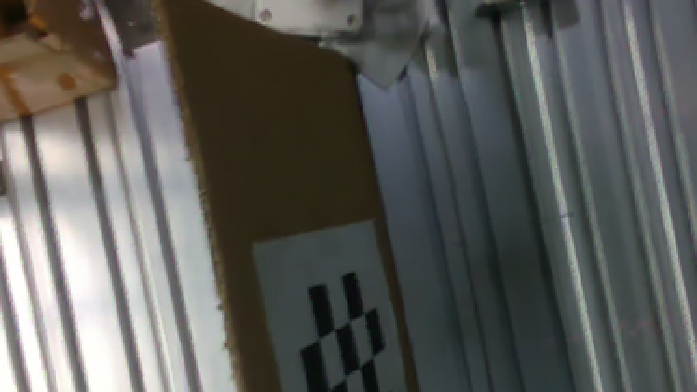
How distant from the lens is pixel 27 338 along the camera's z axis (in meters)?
0.63

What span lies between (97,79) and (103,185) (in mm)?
84

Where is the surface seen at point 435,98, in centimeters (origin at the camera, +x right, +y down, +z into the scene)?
(6.7, -7.5, 64.7)

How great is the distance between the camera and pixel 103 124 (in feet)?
2.08

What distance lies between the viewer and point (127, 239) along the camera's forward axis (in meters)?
0.63

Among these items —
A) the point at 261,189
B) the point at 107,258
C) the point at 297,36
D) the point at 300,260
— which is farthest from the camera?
the point at 107,258

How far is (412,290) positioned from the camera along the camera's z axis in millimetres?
641

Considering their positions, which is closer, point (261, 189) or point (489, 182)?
point (261, 189)

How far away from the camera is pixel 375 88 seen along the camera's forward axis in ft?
2.12

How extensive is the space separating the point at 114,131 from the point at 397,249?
0.749ft

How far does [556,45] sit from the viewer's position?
25.65 inches

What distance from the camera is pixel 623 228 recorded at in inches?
25.54

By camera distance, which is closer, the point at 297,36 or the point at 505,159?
the point at 297,36

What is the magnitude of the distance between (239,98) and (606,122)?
0.34 metres

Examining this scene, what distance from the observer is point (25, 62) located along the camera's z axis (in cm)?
49.3

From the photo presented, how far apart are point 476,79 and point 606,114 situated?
0.11m

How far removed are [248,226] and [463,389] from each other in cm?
29.4

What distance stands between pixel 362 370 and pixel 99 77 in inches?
10.57

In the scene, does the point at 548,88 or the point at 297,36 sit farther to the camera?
the point at 548,88

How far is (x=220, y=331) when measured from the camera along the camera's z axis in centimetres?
63.3

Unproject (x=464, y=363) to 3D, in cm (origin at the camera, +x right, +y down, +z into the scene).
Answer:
(9.0, 12.8, 64.1)

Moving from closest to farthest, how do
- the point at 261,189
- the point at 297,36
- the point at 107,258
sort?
the point at 261,189 < the point at 297,36 < the point at 107,258

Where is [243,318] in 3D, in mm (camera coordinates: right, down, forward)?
(-48, 56, 388)
